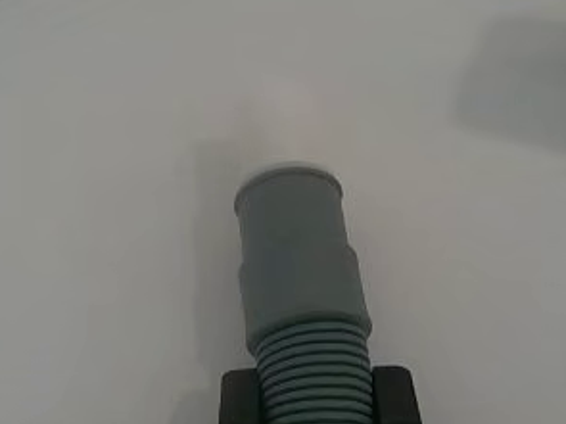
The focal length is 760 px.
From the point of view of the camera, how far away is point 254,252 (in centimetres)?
15.2

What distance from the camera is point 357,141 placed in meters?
0.164

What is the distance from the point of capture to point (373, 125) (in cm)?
16.6

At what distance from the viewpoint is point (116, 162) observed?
159 mm

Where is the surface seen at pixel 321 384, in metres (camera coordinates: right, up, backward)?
(0.007, -0.032, -0.136)

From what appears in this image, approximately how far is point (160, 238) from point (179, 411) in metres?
0.036

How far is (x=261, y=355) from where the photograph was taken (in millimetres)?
143

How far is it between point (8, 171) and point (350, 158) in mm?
70

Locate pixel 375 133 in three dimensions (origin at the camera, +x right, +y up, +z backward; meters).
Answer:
(0.020, 0.016, -0.165)

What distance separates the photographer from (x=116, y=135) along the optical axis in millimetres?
163

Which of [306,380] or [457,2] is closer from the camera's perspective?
[306,380]

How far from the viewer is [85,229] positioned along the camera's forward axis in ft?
0.494

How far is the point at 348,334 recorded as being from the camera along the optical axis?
0.465ft

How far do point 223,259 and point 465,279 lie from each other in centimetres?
4.8

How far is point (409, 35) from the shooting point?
0.183m

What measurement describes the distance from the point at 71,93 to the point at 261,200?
0.048 m

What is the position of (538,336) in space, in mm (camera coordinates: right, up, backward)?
(48, -24, -141)

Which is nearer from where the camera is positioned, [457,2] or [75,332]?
[75,332]
